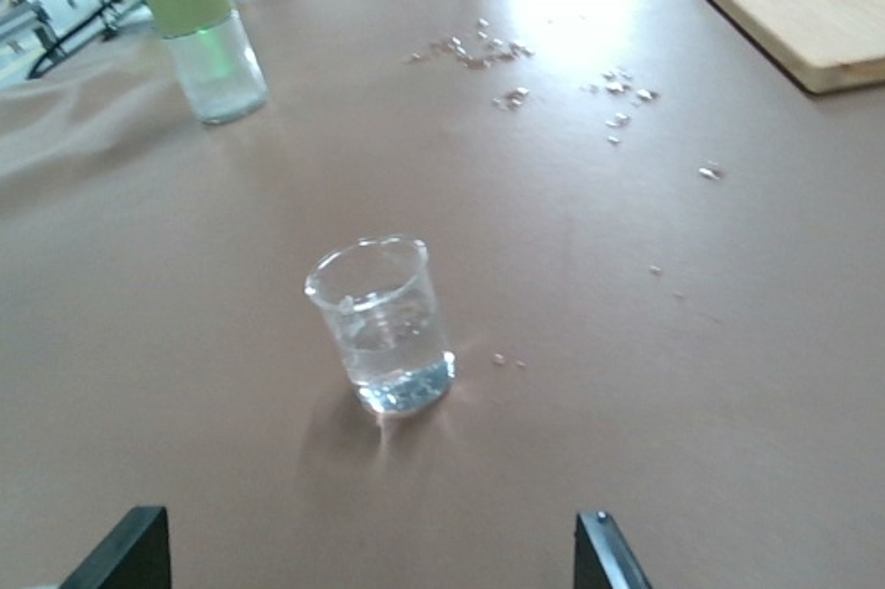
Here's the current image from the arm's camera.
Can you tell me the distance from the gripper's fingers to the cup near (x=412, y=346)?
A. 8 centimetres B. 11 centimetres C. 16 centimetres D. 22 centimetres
B.
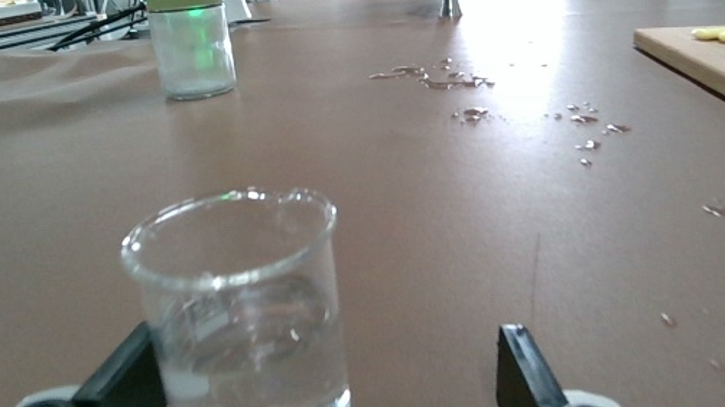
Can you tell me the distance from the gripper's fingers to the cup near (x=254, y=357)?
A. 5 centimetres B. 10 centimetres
A.
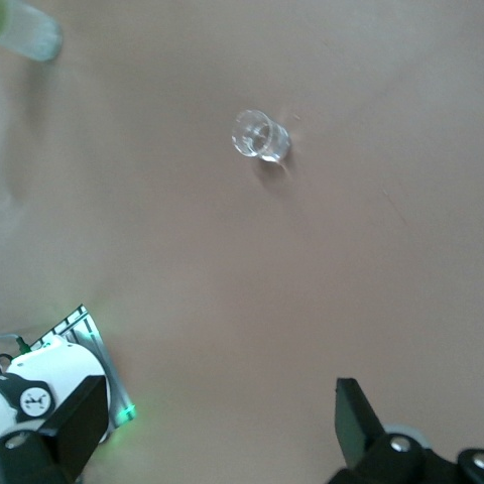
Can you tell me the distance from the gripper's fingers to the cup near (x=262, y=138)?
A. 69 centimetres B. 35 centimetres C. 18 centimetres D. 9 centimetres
B.
